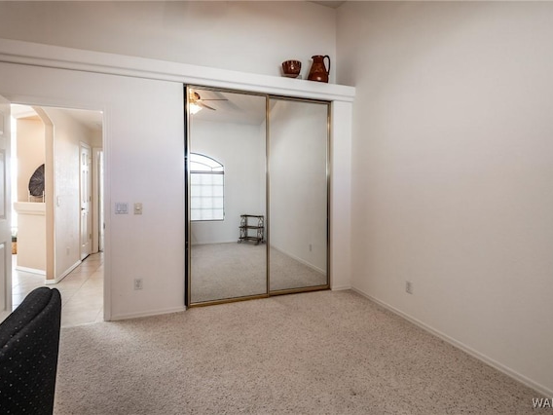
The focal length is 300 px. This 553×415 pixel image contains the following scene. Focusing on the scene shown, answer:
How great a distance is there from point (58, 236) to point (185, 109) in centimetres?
268

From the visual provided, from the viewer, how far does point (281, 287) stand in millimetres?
3625

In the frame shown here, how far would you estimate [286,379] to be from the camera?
78.4 inches

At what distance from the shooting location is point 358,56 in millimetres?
3548

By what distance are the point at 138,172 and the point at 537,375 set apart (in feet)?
11.4

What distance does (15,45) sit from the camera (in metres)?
2.47

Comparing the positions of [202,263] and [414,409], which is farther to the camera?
[202,263]

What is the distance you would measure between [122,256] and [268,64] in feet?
8.74

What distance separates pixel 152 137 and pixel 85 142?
3.26m

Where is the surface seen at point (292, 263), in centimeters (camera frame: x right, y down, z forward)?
(20, 70, 377)

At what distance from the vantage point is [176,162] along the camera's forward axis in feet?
10.0

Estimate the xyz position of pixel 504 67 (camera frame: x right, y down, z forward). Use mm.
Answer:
(1564, -957, 2059)

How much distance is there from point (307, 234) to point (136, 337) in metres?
2.17

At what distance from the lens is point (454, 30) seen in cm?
241

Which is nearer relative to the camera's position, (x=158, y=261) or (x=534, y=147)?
(x=534, y=147)

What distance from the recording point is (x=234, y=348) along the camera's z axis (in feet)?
7.78

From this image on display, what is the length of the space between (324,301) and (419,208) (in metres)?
1.43

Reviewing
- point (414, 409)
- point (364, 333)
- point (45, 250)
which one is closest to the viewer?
point (414, 409)

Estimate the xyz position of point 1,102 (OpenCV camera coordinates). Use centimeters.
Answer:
(-223, -85, 243)

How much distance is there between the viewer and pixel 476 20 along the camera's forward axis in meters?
2.23

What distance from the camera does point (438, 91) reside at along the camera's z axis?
2547mm

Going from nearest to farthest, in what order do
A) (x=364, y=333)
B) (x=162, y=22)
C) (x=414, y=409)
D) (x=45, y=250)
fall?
(x=414, y=409) → (x=364, y=333) → (x=162, y=22) → (x=45, y=250)

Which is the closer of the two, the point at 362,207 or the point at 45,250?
the point at 362,207
